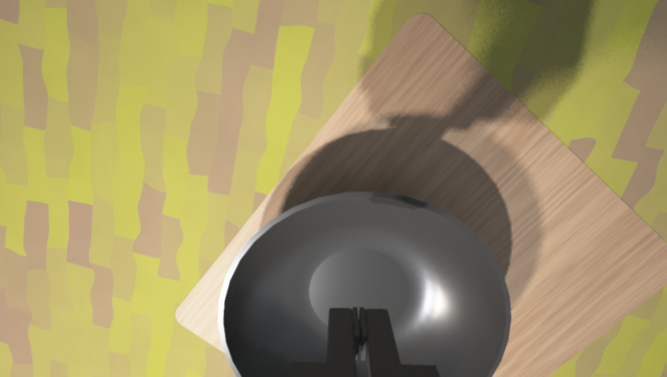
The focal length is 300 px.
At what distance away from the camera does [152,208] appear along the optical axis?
0.214 metres

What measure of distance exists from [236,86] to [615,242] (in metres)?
0.278

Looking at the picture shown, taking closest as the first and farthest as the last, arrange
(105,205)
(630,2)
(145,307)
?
(630,2) → (105,205) → (145,307)

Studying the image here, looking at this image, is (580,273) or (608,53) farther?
(580,273)

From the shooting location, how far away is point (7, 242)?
224 millimetres

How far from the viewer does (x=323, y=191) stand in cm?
20.8

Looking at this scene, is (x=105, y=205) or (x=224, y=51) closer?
(x=224, y=51)

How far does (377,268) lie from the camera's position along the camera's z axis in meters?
0.217

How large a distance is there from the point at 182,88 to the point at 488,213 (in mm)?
218

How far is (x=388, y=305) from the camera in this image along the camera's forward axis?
0.225m

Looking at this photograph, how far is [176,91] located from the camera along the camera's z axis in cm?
19.4

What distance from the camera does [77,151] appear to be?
205 millimetres

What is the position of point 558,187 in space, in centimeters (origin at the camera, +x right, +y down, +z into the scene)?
(15.0, -0.1, 20.3)

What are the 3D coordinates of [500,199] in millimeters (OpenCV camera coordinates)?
(113, 8, 206)

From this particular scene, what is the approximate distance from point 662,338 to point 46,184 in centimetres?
46.6

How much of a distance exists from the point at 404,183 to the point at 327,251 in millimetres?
72

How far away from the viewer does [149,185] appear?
0.689 feet
